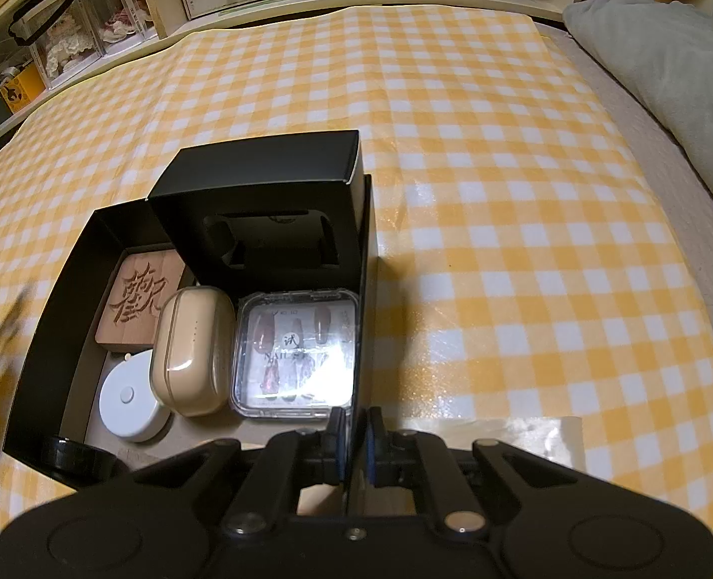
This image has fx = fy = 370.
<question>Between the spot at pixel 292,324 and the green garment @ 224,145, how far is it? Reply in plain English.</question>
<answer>I don't see the green garment anywhere in the frame.</answer>
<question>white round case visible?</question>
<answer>yes</answer>
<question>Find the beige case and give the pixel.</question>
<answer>193,349</answer>
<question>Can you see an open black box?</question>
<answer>yes</answer>
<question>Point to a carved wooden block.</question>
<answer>137,296</answer>
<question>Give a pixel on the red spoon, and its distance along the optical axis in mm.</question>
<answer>I can't find the red spoon in this picture.</answer>
